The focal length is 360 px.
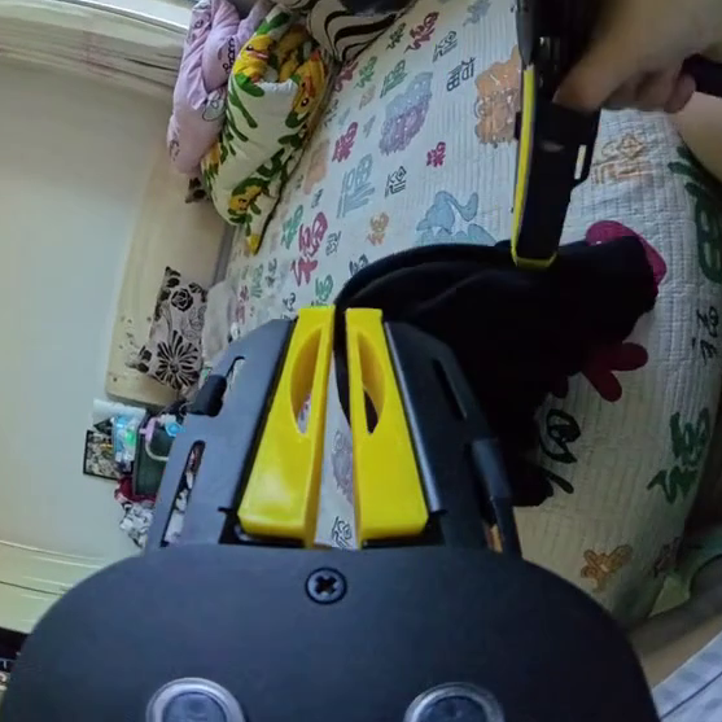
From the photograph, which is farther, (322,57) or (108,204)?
(108,204)

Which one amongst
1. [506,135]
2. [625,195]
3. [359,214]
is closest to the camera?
[625,195]

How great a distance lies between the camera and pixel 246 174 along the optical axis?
5.261ft

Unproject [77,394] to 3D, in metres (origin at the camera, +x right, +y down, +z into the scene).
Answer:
(-2.303, 0.368, 2.449)

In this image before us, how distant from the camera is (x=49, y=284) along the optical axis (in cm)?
212.2

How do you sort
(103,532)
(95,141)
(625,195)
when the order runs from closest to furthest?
1. (625,195)
2. (95,141)
3. (103,532)

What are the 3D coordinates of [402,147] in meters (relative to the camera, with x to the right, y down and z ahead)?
(0.108, -0.514, 0.783)

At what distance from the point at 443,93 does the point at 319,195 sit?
2.089 feet

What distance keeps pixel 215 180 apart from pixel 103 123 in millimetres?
1469

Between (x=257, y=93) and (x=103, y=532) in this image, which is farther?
(x=103, y=532)

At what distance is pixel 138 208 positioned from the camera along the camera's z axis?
2.361 metres

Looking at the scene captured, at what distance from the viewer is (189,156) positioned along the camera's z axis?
1815 millimetres

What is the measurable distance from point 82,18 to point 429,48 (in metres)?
2.090

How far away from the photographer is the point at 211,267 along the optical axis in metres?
2.626

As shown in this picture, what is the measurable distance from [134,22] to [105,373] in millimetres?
2580

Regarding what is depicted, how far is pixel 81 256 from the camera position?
2.213 meters

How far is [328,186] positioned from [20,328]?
270.8 centimetres

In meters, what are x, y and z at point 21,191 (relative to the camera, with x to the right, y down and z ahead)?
(-2.534, -1.142, 1.754)

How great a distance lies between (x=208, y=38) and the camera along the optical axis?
3.772ft

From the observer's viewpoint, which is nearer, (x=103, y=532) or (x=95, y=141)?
(x=95, y=141)

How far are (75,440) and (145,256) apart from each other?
1.686 metres

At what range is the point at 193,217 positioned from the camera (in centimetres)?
250.6

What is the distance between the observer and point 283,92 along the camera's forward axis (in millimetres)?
1159
